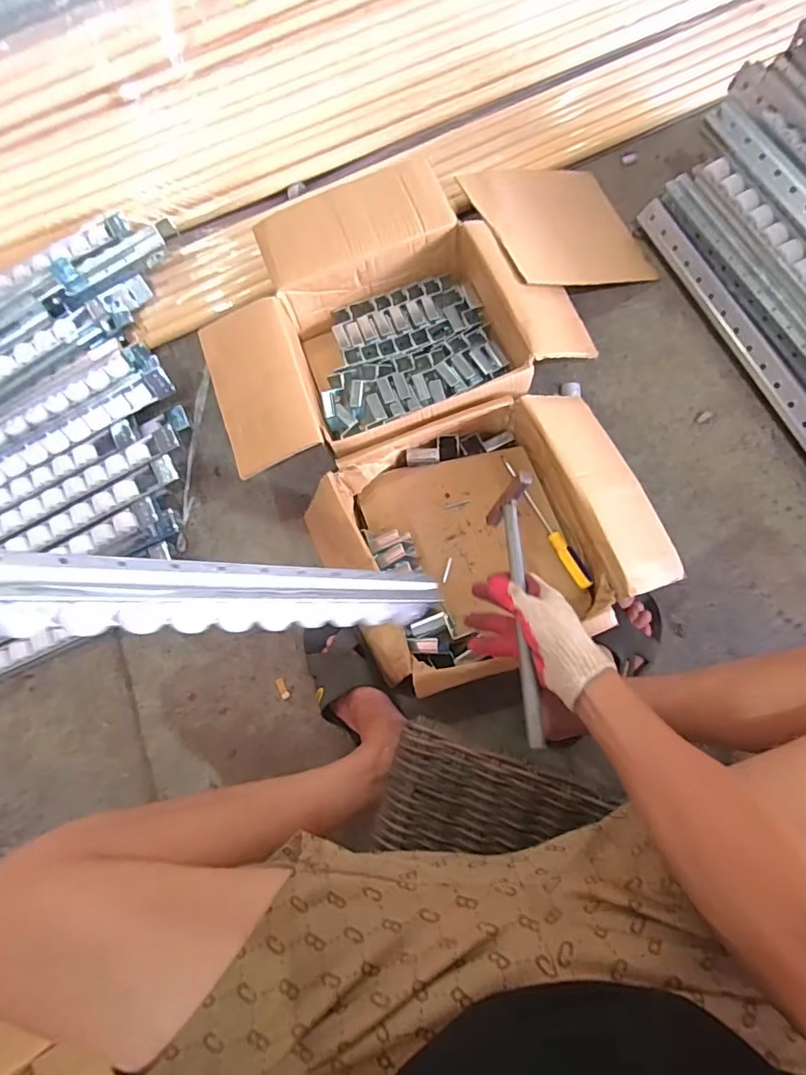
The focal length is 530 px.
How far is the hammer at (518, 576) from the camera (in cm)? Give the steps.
Edge pixels: (515, 475), (530, 749)
Physical span parallel to the image plane ≈ 29.9 cm
Span in the image = √((530 − 515)² + (749 − 475)²) = 274 px
Distance from the camera = focal length × physical span / span in the image = 530 × 29.9 / 274 = 57.8 cm
